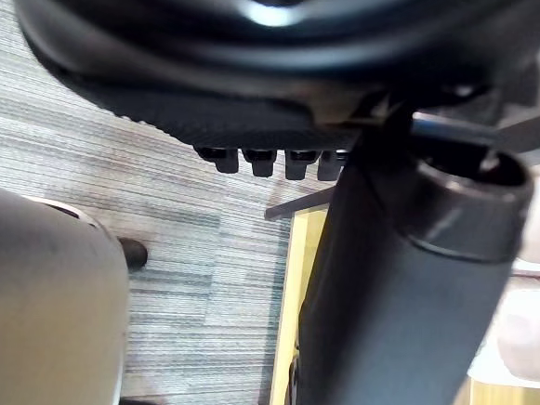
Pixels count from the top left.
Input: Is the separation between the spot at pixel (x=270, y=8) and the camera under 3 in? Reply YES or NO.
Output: YES
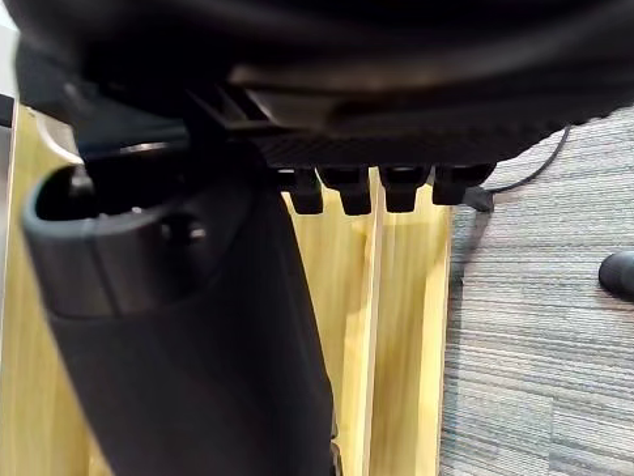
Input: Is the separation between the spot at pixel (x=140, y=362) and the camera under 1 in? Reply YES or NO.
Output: NO
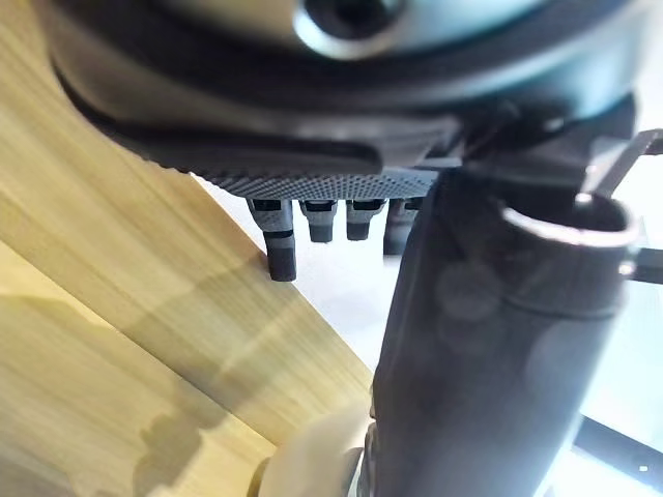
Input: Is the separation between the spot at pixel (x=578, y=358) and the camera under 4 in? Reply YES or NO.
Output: YES
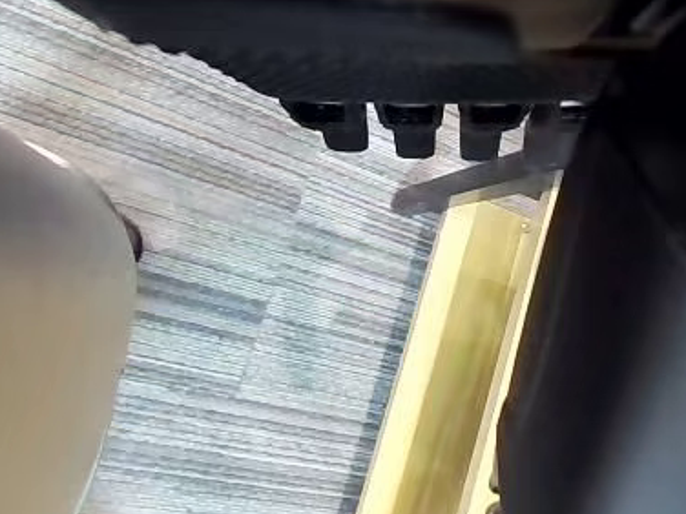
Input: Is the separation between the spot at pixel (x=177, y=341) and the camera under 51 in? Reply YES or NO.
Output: YES
